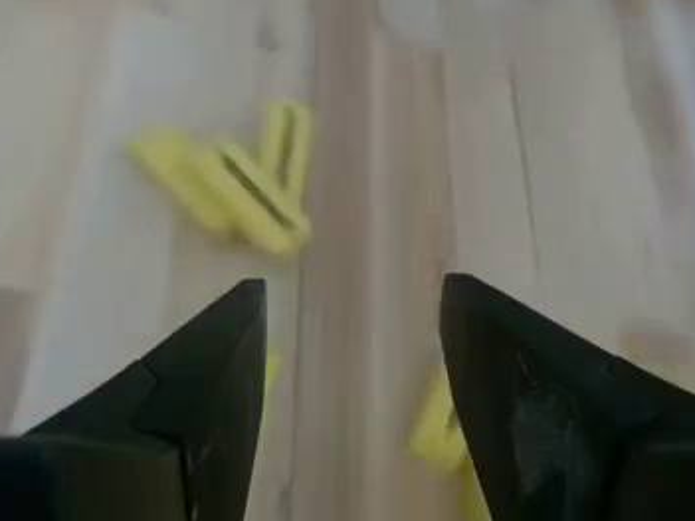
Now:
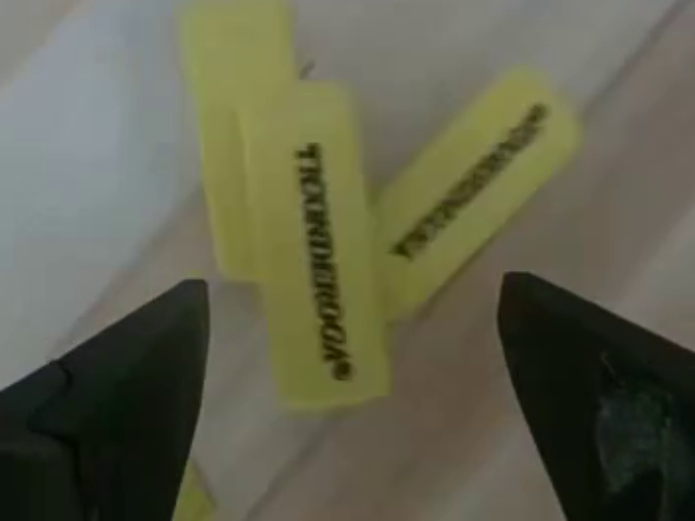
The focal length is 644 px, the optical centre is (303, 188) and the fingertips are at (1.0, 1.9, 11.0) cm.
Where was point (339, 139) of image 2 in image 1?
[228, 146]
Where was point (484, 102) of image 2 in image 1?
[269, 112]
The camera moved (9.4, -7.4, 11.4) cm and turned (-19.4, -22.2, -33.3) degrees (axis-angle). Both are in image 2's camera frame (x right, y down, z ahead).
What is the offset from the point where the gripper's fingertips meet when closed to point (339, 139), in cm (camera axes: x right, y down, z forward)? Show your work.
Same point in image 1: (228, 146)
Lens distortion: small
With the camera's turn undone = (228, 146) rotated by (19.4, 22.2, 33.3) degrees = (585, -46)
Parallax in x = 585 - 339 = 246 px
Pixels from centre = 585 - 303 = 282 px
Depth = (focal length · move right - pixels from centre · move ahead) / parallax = (644 · 9.4 - 282 · 11.4) / 246 = (6053.6 - 3214.8) / 246 = 2838.8 / 246 = 11.5 cm
Right of the camera = (x - centre x) · depth / focal length = (339 - 303) · 11.5 / 644 = 0.6 cm
Down from the camera = (y - centre y) · depth / focal length = (139 - 188) · 11.5 / 644 = -0.9 cm
Offset = (right, down, depth) - fingertips = (0.6, -0.9, 11.5) - (1.0, 1.9, 11.0) = (-0.4, -2.8, 0.5) cm
Would closing now pinch that exact spot? no
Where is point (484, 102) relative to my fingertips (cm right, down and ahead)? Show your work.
Same point in image 1: (269, 112)
Lens distortion: small
With the camera's turn undone = (269, 112) rotated by (19.4, 22.2, 33.3) degrees = (654, -59)
Parallax in x = 654 - 484 = 170 px
Pixels from centre = 654 - 303 = 351 px
Depth = (focal length · move right - pixels from centre · move ahead) / parallax = (644 · 9.4 - 351 · 11.4) / 170 = (6053.6 - 4001.4) / 170 = 2052.2 / 170 = 12.1 cm
Right of the camera = (x - centre x) · depth / focal length = (484 - 303) · 12.1 / 644 = 3.4 cm
Down from the camera = (y - centre y) · depth / focal length = (102 - 188) · 12.1 / 644 = -1.6 cm
Offset = (right, down, depth) - fingertips = (3.4, -1.6, 12.1) - (1.0, 1.9, 11.0) = (2.4, -3.5, 1.1) cm
Would closing now pinch that exact spot? no
